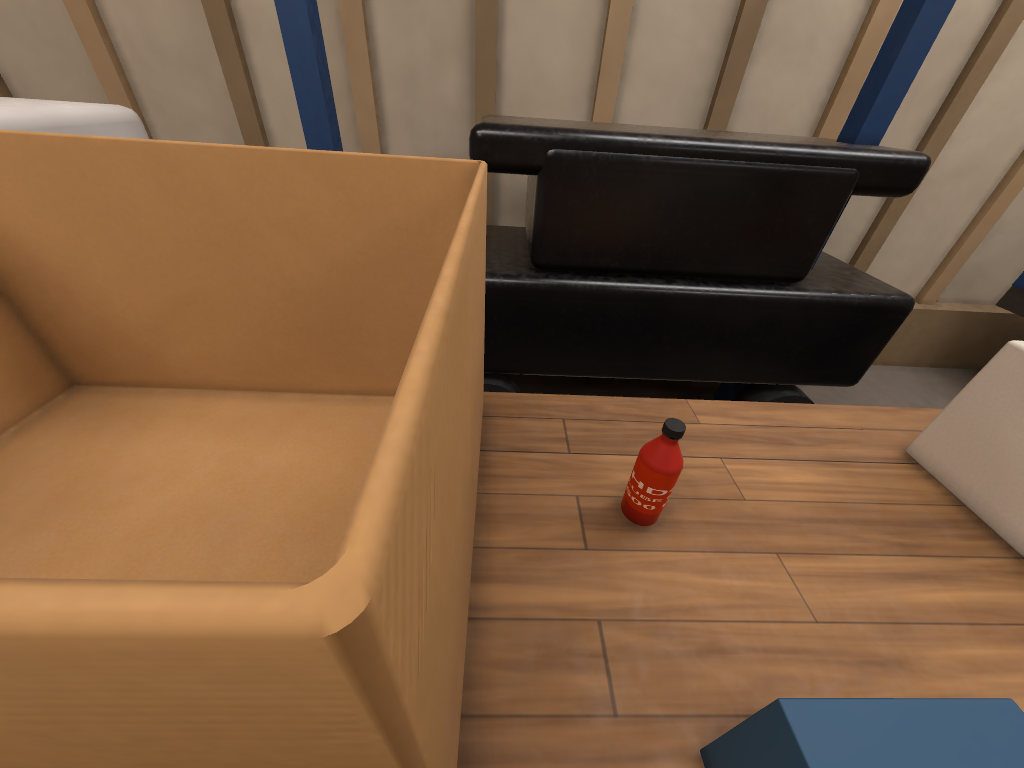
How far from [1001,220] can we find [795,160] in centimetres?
224.9

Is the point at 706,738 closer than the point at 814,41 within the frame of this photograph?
Yes

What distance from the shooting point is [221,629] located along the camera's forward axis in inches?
3.18

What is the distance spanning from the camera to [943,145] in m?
2.06

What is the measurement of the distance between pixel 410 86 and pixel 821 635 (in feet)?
8.16

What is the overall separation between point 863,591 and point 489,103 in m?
2.27

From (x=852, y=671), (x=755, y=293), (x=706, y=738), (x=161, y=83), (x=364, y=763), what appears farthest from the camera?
(x=161, y=83)

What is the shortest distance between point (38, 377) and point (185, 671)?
1.18m

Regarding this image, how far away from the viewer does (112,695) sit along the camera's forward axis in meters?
0.10

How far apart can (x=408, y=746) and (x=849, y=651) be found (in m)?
0.70

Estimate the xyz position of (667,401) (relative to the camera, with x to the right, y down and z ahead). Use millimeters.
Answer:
(401, 45, 997)

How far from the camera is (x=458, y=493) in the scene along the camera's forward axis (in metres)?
0.31

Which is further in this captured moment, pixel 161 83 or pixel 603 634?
pixel 161 83

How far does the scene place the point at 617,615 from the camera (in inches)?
22.64

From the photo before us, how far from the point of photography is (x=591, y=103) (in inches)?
77.71

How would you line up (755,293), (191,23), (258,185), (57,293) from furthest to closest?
(191,23) → (755,293) → (57,293) → (258,185)

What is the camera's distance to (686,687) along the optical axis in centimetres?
50.9

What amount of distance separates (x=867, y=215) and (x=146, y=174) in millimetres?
3278

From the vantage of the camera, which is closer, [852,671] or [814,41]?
[852,671]

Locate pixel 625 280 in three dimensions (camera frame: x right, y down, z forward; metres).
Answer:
(0.456, -0.416, 1.552)

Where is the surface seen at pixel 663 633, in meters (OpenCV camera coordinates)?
(0.219, 0.361, 0.559)

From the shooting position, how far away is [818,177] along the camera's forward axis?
1.35m

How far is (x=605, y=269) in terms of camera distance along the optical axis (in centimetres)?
154.7
